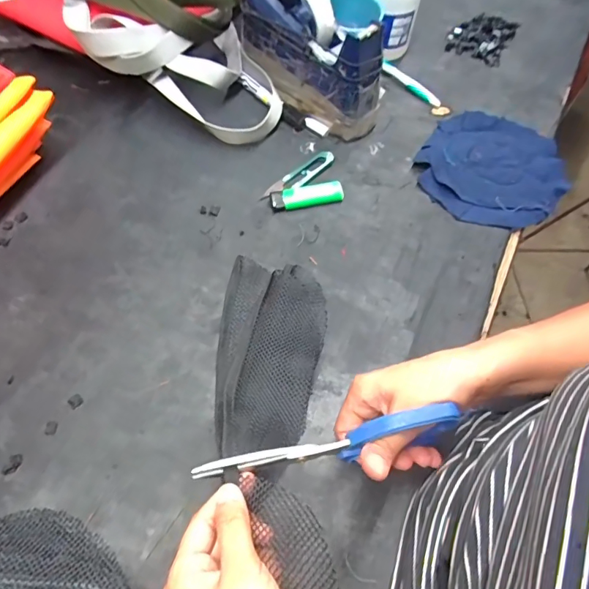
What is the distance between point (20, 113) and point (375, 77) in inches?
14.92

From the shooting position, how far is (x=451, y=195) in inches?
19.71

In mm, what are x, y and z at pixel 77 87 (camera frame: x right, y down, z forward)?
(-283, -270, 572)

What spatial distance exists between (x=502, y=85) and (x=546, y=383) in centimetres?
45.5

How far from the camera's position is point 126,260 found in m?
0.449

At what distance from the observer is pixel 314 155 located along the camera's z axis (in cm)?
52.8

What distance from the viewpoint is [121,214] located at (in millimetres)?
482

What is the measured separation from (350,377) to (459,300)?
14.0 cm

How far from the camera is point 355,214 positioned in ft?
1.615

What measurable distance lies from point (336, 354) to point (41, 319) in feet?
0.919

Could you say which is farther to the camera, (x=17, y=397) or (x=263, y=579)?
(x=17, y=397)

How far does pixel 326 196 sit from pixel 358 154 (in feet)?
0.293

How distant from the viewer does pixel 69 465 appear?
1.155 ft

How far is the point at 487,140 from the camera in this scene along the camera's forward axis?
544 mm

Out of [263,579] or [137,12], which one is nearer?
[263,579]

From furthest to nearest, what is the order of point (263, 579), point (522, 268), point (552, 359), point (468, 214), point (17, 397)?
point (522, 268)
point (468, 214)
point (17, 397)
point (552, 359)
point (263, 579)

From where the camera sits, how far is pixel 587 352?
1.049ft

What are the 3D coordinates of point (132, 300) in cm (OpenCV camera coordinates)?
(-15.8, 0.6, 42.8)

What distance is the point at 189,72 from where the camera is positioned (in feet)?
1.757

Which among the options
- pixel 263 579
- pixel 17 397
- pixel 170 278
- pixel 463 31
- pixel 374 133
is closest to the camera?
pixel 263 579

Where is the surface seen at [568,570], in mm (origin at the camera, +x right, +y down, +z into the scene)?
(119, 120, 194)

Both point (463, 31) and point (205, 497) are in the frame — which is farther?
point (463, 31)

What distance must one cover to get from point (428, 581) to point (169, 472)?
206mm
